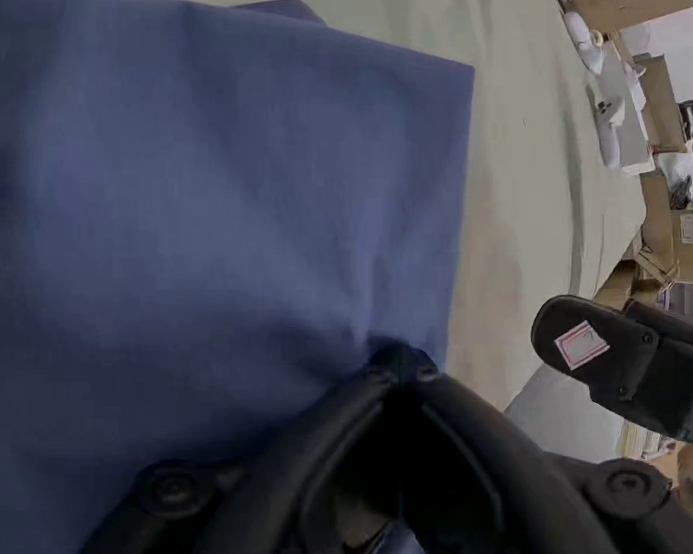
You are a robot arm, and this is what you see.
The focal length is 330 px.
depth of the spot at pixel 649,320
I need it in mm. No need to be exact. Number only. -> 103
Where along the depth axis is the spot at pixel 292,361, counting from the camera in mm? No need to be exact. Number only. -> 99
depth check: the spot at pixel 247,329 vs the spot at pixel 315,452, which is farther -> spot at pixel 247,329
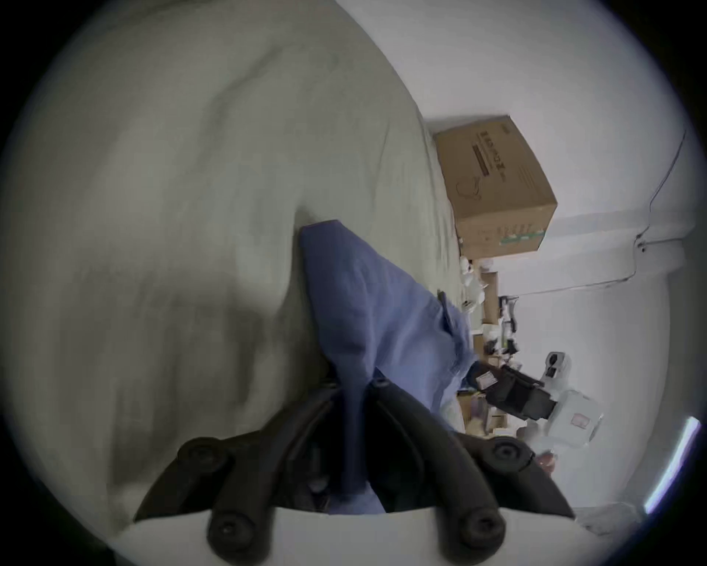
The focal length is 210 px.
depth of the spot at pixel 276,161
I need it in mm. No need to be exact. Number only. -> 87
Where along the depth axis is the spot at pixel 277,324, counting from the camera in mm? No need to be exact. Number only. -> 84
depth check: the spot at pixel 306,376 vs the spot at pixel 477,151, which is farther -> spot at pixel 477,151
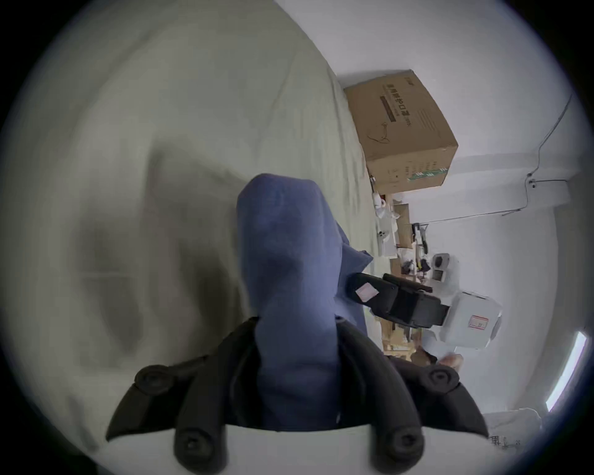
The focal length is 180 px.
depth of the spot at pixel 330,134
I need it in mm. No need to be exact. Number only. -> 320
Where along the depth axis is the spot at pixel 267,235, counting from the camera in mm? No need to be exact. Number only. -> 84
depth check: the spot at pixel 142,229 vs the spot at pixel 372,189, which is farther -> spot at pixel 372,189
